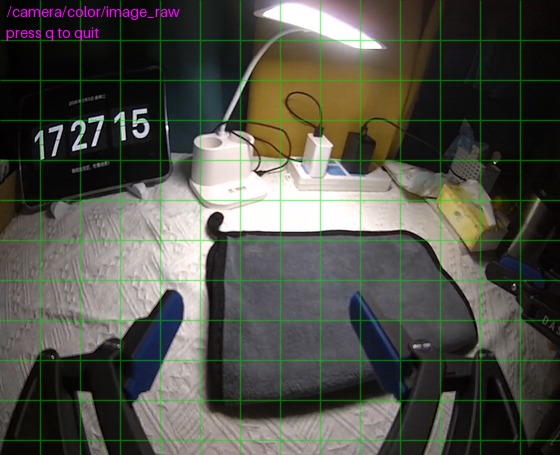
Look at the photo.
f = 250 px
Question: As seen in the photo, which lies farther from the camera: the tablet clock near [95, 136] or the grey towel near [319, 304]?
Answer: Farther: the tablet clock

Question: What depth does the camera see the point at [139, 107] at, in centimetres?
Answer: About 30.3 centimeters.

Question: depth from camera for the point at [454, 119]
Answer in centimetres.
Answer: I'd estimate 48.2 centimeters.

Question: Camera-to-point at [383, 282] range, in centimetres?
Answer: It's 27.4 centimeters away.

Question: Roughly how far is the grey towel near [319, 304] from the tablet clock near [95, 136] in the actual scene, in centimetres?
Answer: Straight line: 37.4 centimeters.

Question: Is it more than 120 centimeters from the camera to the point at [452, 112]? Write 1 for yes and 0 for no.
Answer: 0

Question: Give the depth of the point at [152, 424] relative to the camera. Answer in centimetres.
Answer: Roughly 13.0 centimeters from the viewpoint.

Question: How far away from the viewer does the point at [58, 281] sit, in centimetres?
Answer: Around 19.4 centimeters.

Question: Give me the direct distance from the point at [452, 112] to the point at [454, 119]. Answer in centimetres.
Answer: They're about 1.8 centimeters apart.

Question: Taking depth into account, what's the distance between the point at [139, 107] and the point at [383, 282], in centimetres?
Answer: My estimate is 41.3 centimeters.

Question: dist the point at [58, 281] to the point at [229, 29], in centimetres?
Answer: My estimate is 41.7 centimeters.

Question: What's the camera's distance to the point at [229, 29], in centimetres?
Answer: Around 29.6 centimeters.

